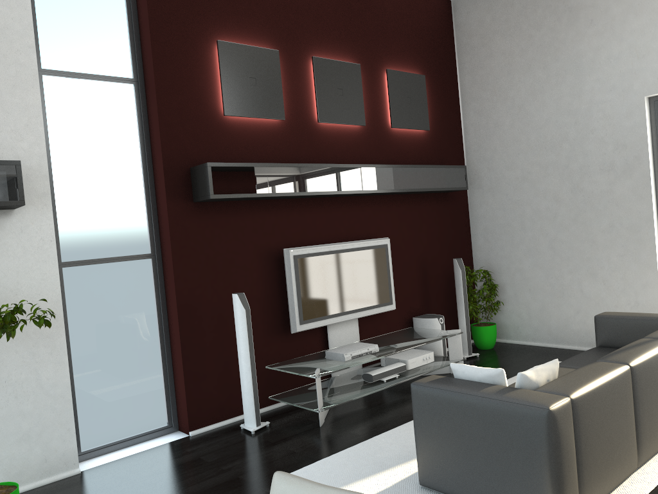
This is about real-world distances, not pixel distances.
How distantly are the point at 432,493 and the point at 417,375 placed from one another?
221 centimetres

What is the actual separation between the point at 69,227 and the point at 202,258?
1.09 meters

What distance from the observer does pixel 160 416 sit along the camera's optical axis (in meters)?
4.91

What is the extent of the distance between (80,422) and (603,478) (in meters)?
3.72

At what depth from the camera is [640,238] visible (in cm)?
598

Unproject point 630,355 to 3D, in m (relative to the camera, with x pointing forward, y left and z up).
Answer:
(3.60, -1.90, -0.68)

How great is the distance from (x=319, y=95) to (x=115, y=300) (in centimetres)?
286

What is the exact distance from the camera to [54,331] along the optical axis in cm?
419

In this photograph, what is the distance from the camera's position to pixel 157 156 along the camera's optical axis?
4.86m

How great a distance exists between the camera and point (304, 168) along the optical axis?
5.41 meters

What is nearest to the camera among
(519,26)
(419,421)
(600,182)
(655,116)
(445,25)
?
(419,421)

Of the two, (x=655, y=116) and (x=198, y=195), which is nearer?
(x=198, y=195)

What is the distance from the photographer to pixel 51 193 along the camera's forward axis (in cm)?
441

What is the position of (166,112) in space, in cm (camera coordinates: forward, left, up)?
(483, 138, 114)

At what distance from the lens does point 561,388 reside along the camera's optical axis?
3.07m

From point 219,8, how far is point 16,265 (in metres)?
2.86

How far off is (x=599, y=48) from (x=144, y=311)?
5.38 m

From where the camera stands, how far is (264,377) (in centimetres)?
537

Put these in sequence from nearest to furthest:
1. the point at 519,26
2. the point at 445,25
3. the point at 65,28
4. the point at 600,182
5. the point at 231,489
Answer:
the point at 231,489 < the point at 65,28 < the point at 600,182 < the point at 519,26 < the point at 445,25

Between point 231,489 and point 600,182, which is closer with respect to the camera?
point 231,489

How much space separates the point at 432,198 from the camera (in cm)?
709

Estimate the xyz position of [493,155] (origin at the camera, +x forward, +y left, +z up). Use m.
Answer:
(7.22, -2.08, 1.15)
